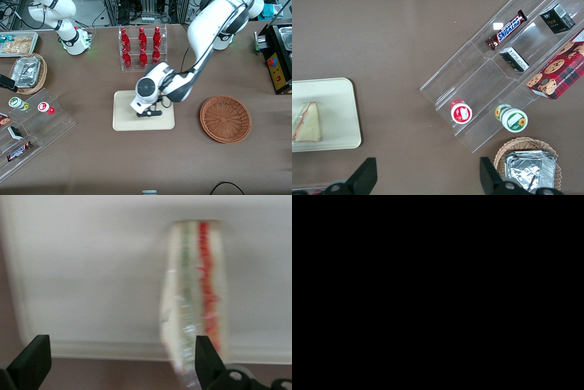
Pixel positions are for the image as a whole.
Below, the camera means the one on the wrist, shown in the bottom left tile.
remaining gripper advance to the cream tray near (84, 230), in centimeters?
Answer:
12.3 centimeters
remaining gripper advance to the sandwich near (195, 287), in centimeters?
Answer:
7.7 centimeters
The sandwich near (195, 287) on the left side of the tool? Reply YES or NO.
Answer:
NO
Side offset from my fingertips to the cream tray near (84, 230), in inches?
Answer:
left by 2.1 inches
